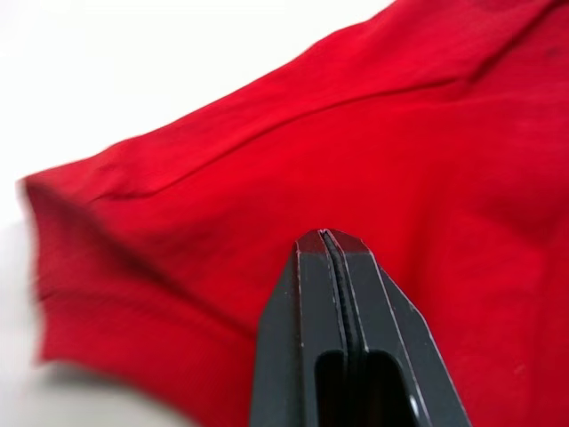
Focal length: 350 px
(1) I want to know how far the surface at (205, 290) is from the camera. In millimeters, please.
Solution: 92mm
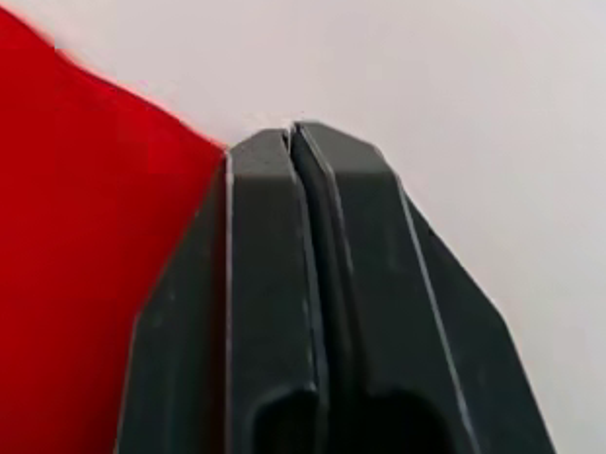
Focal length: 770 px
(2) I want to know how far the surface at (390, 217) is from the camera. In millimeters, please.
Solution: 68mm
